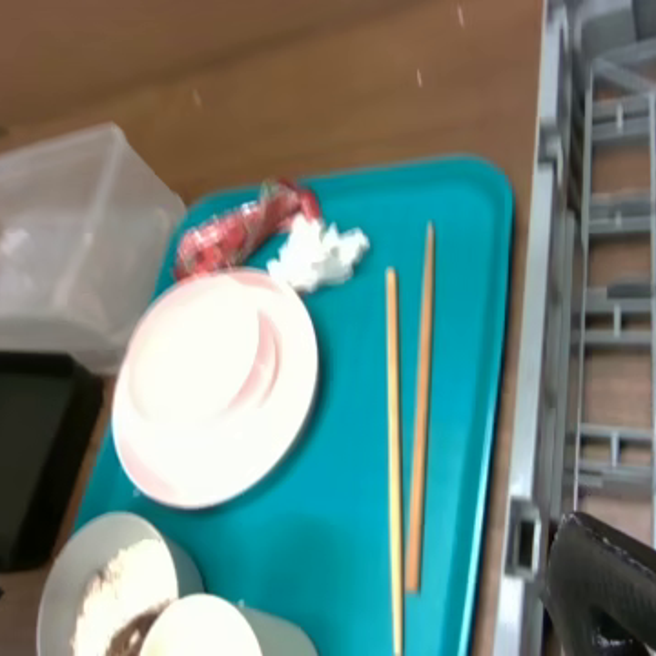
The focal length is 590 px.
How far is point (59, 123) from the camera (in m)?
0.83
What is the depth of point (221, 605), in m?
0.29
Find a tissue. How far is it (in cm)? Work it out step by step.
Position in the image: (321, 252)
Edges: (298, 290), (335, 225)
Apparent span = √((335 − 298)² + (290 − 225)²) = 75 px
True span ≈ 5.5 cm
Distance from the camera = focal length × true span / apparent span = 590 × 5.5 / 75 = 43.3 cm
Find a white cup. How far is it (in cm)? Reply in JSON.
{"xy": [205, 627], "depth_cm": 29.3}
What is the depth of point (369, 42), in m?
0.55
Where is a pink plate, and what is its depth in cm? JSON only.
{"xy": [192, 463], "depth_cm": 43.0}
